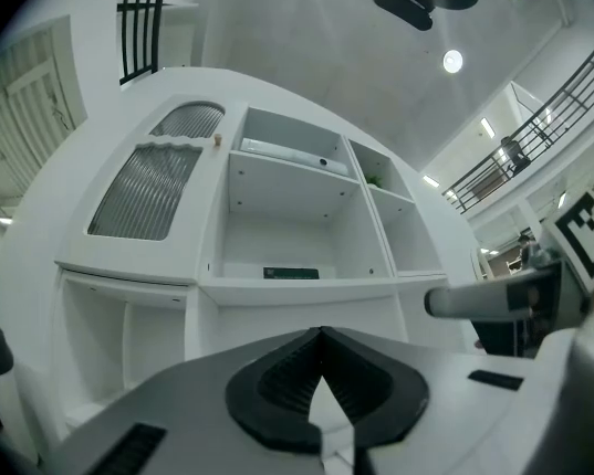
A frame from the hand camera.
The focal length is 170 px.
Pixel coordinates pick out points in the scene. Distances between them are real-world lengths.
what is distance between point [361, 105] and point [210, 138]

Just about 149.6 inches.

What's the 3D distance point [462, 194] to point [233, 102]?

They're about 199.0 inches apart.

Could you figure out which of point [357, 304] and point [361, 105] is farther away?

Point [361, 105] is the more distant one.

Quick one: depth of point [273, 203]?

21.5 inches.

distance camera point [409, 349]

Close to 2.2 inches.

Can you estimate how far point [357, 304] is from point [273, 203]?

Estimated: 17.8 inches.

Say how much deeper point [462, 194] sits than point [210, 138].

About 102.6 inches further away.

